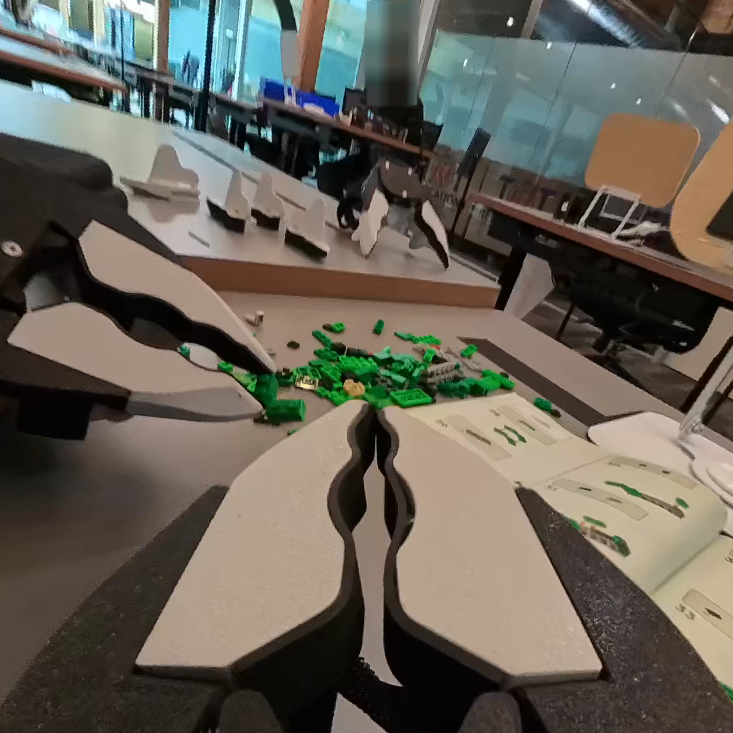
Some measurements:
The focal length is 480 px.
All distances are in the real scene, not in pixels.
1. How far are point x=646, y=105 and point x=613, y=179 from each other? Round it. Tell me briefly.
Roughly 264 cm.
2. Could you check which is nearer to the camera, point x=613, y=179 or point x=256, y=480? Tell me briefly.
Going with point x=256, y=480.
3. Of point x=728, y=43 and point x=582, y=643, which has the smaller depth? Answer in a sentence.
Point x=582, y=643 is the nearer one.
4. camera to point x=646, y=105 distance pls
Round it. Answer in a sentence.
It's about 387 cm away.
5. How far is point x=137, y=455 from me, looking through this camera? Round it. Tell me briefly.
24 cm or so.
6. How far into the scene is point x=125, y=377, counting from the camera? Round it. Answer in a sentence.
Its depth is about 18 cm.
